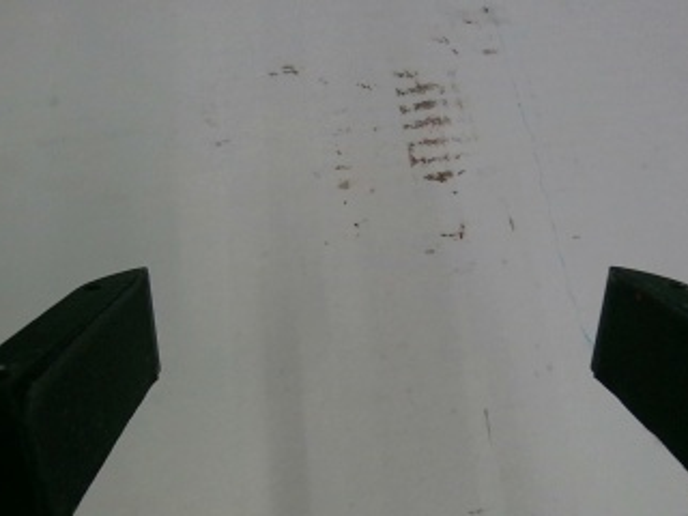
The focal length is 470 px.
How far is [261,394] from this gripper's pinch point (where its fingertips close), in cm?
12.6

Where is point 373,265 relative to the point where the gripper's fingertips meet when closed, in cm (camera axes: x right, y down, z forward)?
(0.9, -0.2, 12.8)

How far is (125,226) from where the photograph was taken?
8.84 inches

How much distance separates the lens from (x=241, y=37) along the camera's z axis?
0.26 meters

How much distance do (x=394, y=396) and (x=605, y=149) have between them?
19.8cm

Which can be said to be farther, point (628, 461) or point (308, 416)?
point (628, 461)

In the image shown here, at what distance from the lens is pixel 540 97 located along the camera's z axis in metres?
0.29

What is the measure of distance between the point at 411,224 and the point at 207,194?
0.11 m

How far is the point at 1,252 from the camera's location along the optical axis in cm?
21.2

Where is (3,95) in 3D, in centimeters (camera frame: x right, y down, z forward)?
(-17.3, -8.2, 23.0)

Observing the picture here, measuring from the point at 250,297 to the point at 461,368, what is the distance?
0.11 meters

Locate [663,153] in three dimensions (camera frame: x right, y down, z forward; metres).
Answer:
(0.198, -0.065, 0.293)

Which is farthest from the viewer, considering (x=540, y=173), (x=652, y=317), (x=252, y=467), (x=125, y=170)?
(x=540, y=173)

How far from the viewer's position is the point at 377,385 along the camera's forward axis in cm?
22.6

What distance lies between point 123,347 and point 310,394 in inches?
5.88

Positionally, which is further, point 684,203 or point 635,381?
point 684,203

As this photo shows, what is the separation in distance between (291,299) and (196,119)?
0.11 meters

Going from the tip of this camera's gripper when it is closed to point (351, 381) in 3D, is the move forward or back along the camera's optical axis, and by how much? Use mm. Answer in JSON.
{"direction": "forward", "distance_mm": 112}

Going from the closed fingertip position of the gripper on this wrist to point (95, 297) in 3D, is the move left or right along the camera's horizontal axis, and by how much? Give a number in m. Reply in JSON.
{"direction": "left", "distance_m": 0.049}

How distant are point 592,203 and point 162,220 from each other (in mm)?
239

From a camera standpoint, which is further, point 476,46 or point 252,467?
point 476,46

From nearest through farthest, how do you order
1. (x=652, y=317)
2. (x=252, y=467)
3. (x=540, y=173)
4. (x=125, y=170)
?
(x=652, y=317)
(x=252, y=467)
(x=125, y=170)
(x=540, y=173)

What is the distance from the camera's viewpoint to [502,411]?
0.23 meters

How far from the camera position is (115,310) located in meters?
0.08

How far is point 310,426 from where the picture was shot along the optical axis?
0.709ft

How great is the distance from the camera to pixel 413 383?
0.753 feet

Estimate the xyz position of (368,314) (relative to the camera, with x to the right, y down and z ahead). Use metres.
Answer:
(0.012, 0.028, 0.234)
